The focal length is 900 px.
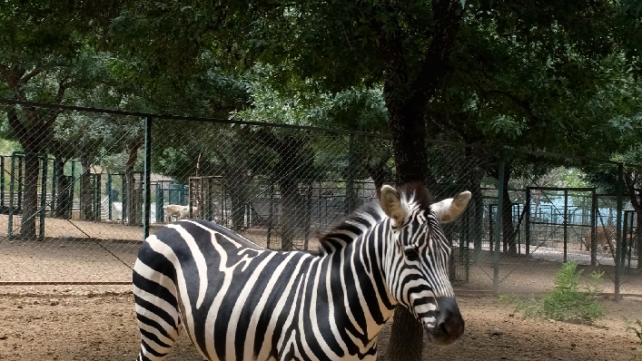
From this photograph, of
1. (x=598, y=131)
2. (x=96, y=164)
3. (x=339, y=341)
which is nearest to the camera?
(x=339, y=341)

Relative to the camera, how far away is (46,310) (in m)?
9.87

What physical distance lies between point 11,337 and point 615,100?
1323 cm

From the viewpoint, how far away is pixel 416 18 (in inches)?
343

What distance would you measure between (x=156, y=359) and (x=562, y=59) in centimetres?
623

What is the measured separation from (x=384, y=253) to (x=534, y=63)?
7.38 m

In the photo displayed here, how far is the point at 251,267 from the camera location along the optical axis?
5.22m

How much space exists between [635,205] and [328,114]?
9673mm

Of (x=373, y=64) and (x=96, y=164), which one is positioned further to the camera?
(x=96, y=164)

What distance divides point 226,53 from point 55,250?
307 inches

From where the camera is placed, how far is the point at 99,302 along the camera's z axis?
425 inches

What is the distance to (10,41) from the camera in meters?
10.0

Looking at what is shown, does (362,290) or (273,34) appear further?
(273,34)

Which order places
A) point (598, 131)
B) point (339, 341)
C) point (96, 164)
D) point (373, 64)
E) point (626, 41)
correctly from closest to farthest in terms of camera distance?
point (339, 341) < point (626, 41) < point (373, 64) < point (598, 131) < point (96, 164)

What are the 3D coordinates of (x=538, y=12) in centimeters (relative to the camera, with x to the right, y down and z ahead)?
(192, -149, 843)

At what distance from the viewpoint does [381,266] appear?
4.61 meters

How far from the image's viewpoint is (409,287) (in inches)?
172

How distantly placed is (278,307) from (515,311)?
29.1 ft

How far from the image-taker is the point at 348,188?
13.1 m

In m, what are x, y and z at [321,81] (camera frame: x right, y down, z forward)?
(-0.02, -1.27, 11.82)

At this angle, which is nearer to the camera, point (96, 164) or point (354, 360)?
point (354, 360)

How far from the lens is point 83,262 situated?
15.0 m

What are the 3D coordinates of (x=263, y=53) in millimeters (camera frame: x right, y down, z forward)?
(-680, -1461, 10595)
